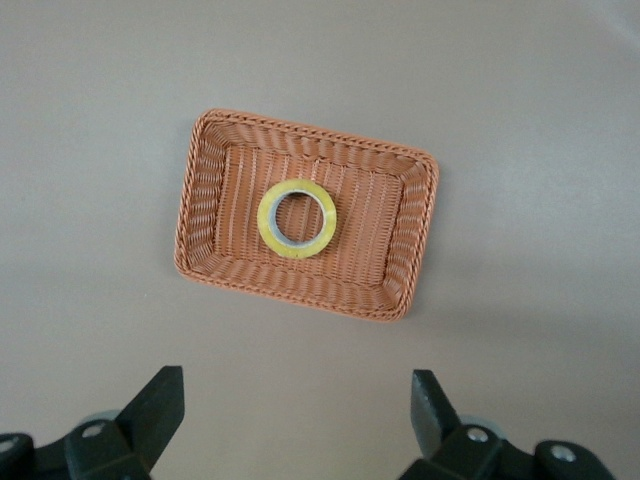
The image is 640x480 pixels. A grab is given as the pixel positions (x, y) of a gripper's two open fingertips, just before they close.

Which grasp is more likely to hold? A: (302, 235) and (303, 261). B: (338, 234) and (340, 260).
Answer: A

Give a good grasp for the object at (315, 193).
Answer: [[281, 176], [292, 202]]

